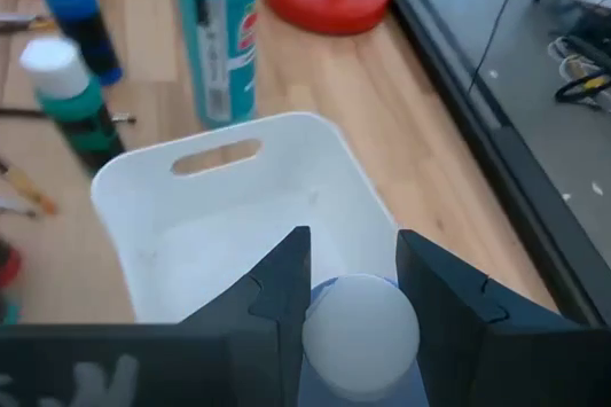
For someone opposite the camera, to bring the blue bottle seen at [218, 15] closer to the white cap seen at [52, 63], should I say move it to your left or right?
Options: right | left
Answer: right
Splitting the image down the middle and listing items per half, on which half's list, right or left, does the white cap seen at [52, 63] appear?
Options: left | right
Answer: left
